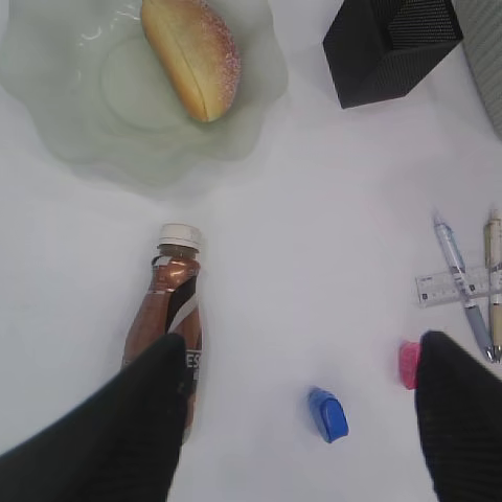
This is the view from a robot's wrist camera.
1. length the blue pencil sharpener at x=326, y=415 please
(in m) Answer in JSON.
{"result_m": 0.05}
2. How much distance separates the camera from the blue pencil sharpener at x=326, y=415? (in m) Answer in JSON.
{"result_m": 0.41}
